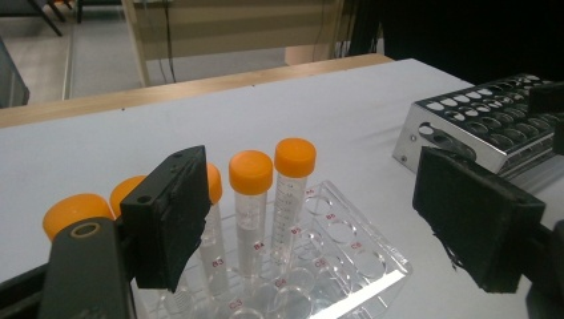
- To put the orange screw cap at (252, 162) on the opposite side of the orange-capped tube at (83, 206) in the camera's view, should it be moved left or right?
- Left
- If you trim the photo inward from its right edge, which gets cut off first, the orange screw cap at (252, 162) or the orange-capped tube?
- The orange screw cap
